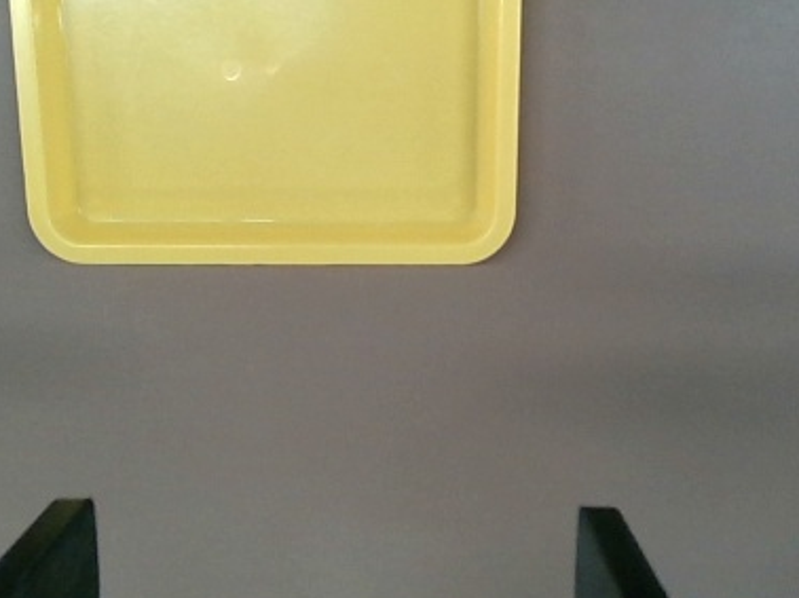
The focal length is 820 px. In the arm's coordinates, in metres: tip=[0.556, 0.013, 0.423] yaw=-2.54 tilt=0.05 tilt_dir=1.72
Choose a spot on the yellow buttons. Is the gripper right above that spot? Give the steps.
Yellow buttons: pixel (263, 62)
Where the gripper would land: (390, 210)
Offset right in the picture ≈ -0.087 m
Offset up in the picture ≈ 0.105 m
Picture right, in the arm's axes = (cos(yaw), sin(yaw)) = (cos(-2.54), sin(-2.54)) = (-0.824, -0.566)
Picture up, in the arm's axes = (-sin(yaw), cos(yaw)) = (0.566, -0.824)
Move = offset right · picture right + offset up · picture up = -0.087 · (-0.824, -0.566) + 0.105 · (0.566, -0.824) = (0.131, -0.037) m
Goal = tip + move = (0.556, 0.013) + (0.131, -0.037) = (0.687, -0.024) m
Length of the move = √(0.131² + (-0.037)²) = 0.136 m
Lined up (within 0.02 m)? 0.136 ≥ 0.02, so no
